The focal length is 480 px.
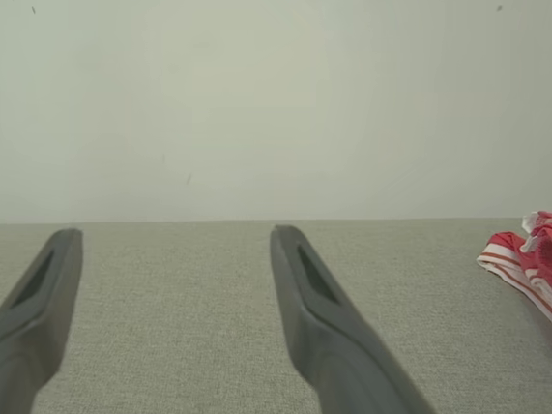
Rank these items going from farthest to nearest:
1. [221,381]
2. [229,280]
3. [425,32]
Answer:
[425,32], [229,280], [221,381]

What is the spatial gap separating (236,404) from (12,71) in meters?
0.586

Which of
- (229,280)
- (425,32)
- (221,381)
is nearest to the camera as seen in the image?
(221,381)

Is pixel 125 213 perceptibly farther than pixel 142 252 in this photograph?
Yes

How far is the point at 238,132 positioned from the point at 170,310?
0.357 m

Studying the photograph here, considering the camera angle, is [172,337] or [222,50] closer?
[172,337]

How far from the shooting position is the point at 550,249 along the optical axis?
1.185 ft

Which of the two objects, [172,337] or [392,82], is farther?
[392,82]

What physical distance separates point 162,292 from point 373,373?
0.314m

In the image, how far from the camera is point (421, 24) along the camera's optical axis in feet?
2.003

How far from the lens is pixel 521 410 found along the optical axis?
276 millimetres

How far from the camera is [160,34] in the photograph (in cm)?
60.9

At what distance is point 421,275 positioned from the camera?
1.333 ft

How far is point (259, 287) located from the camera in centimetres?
38.0

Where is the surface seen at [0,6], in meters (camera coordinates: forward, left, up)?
(0.593, 0.371, 0.275)

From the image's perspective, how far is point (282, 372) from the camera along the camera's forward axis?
0.956 feet

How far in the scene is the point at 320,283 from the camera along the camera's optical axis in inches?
3.85

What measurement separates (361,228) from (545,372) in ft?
0.731

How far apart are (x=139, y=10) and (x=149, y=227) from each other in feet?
0.969

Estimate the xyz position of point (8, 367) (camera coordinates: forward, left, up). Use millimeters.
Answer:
(66, 41, -25)

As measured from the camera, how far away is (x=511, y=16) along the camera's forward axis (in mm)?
608

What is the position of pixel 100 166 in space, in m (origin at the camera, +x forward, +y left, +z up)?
(0.670, 0.260, 0.061)

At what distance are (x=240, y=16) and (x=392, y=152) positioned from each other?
26.5cm
